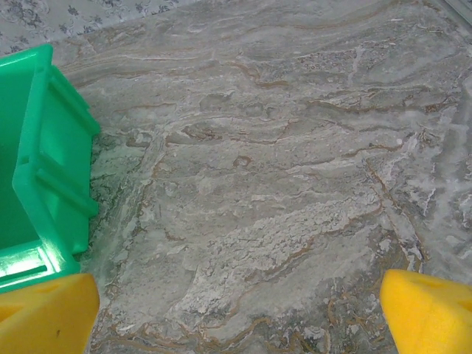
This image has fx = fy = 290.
L/R offset to the green bin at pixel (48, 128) from the tips (cm)?
13.9 left
How far ahead of the fingertips is the green bin, measured along the gripper's pointing direction (cm)? Just the number.
13.5
